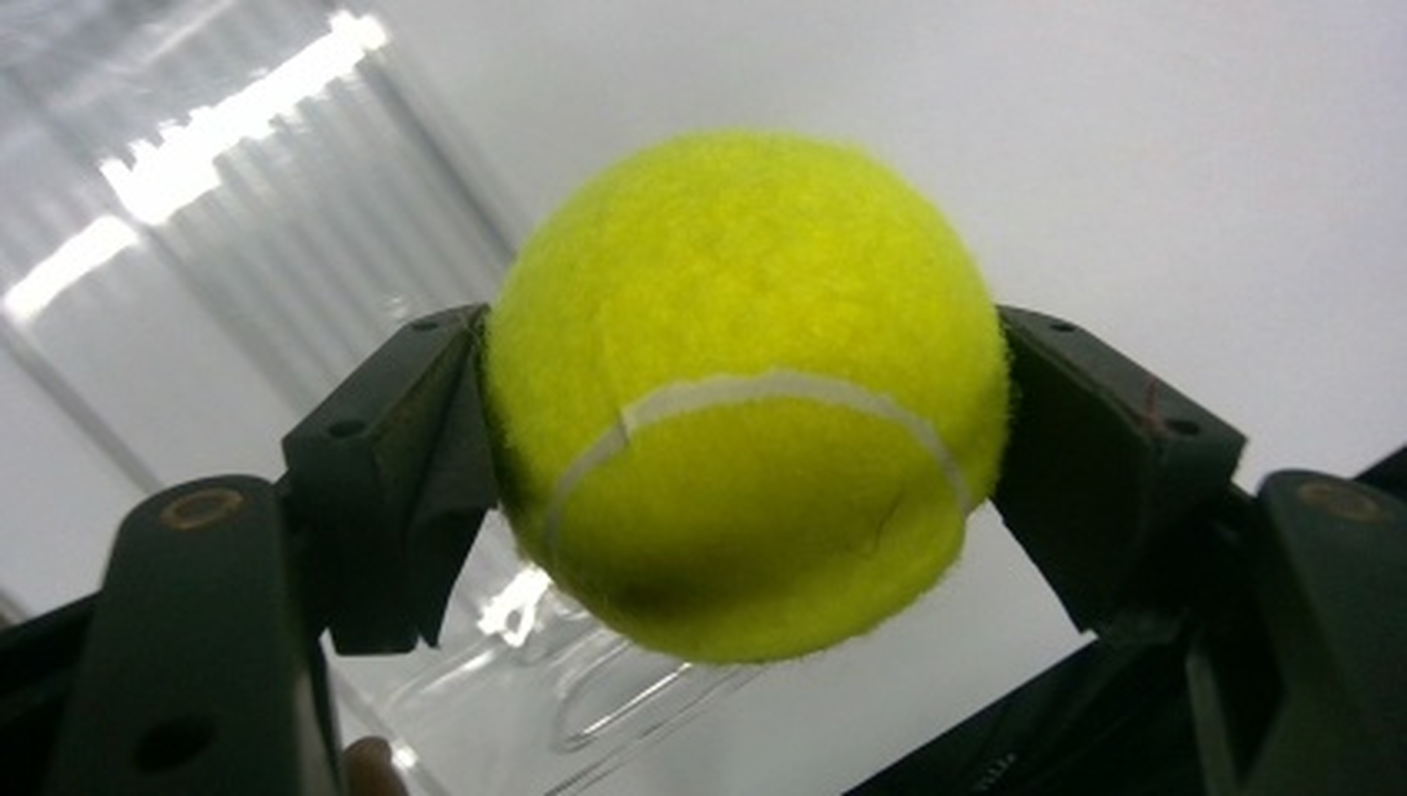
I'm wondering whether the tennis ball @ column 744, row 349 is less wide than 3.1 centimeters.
no
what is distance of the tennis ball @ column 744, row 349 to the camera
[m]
Around 0.069 meters.
